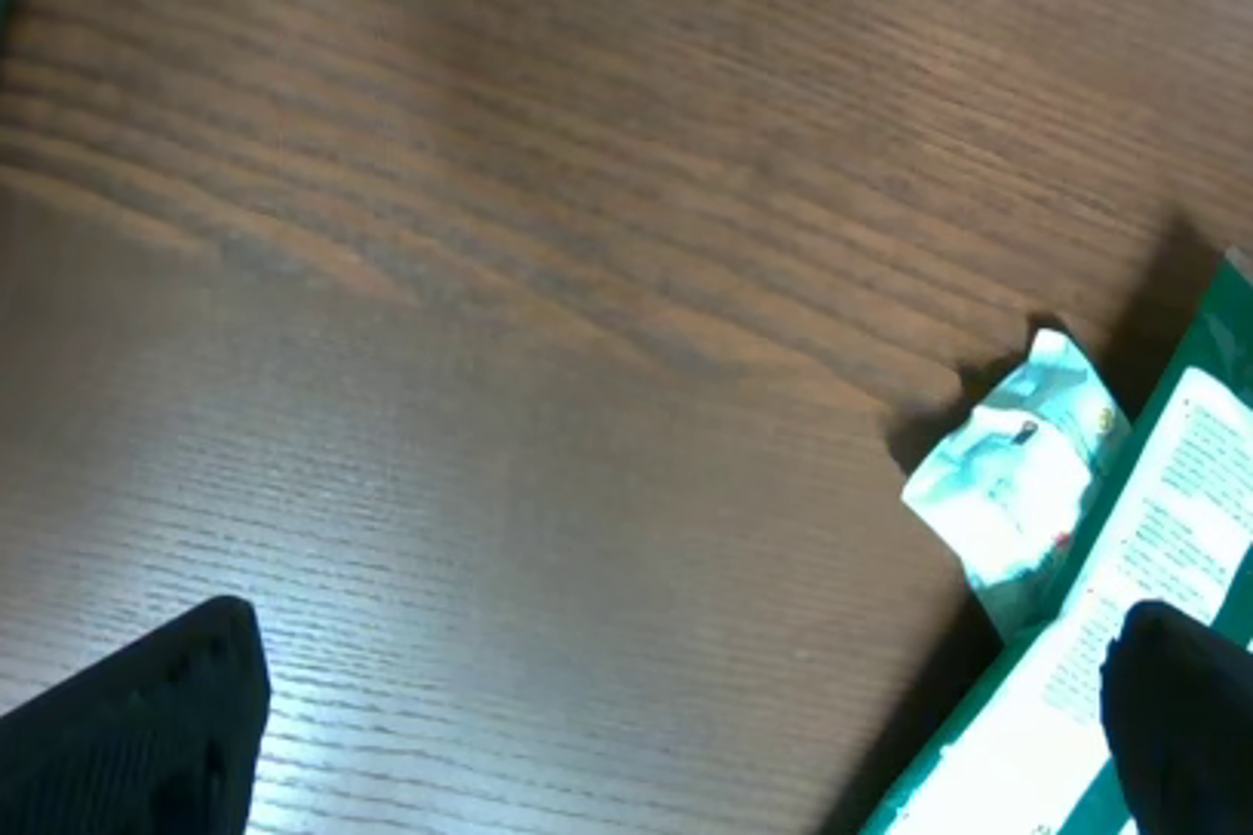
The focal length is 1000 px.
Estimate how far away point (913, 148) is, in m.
0.344
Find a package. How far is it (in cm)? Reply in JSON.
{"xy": [999, 483], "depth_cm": 32.1}
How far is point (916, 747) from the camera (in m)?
0.342
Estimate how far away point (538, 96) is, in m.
0.314
